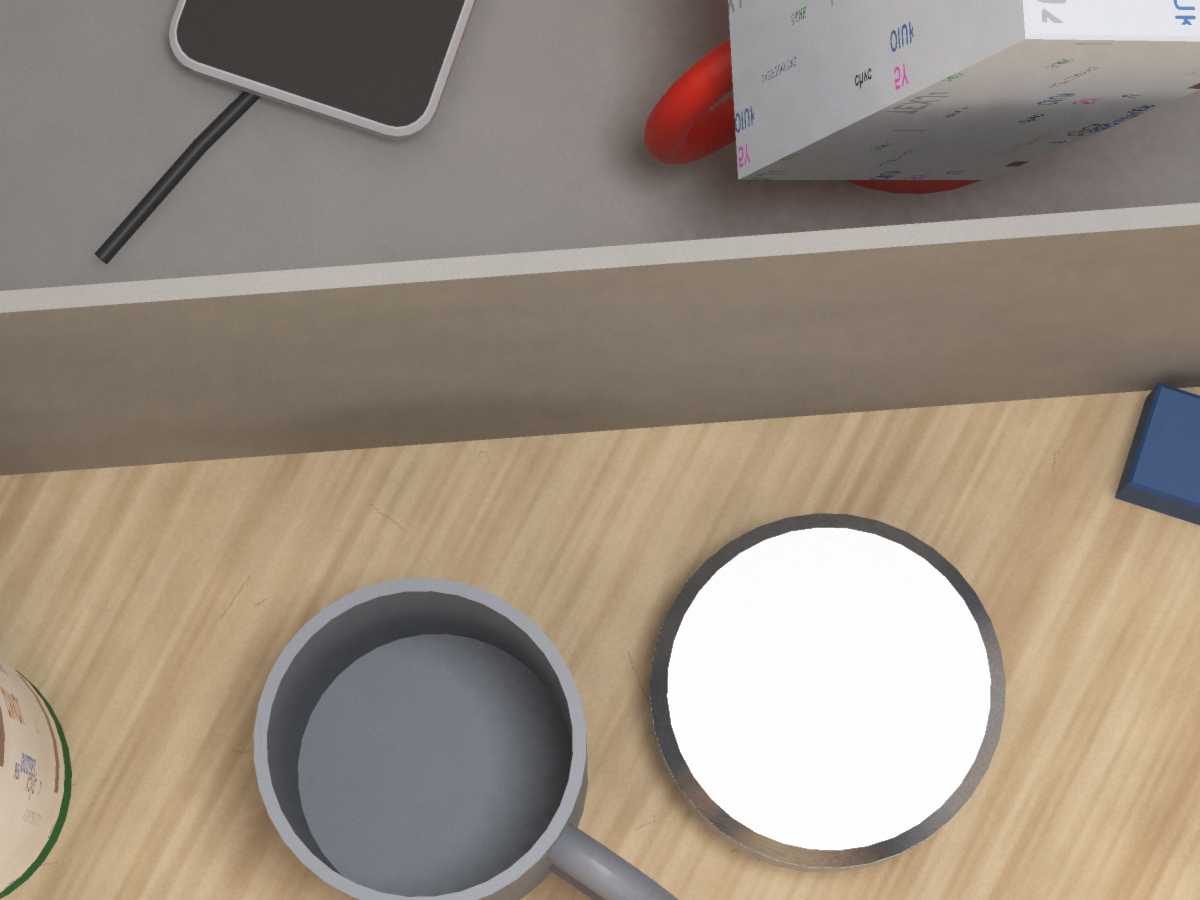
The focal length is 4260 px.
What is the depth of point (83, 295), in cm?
83.9
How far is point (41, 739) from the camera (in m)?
0.993
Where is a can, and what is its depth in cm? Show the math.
Position in the image: (826, 692)
Edges: (820, 871), (834, 514)
Size in pixels = sqrt((834 - 820)**2 + (871 - 514)**2) = 357 px
True size ~ 8.5 cm
Depth = focal length * true size / size in pixels = 4260 * 8.5 / 357 = 101.4 cm
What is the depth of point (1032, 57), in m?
0.808
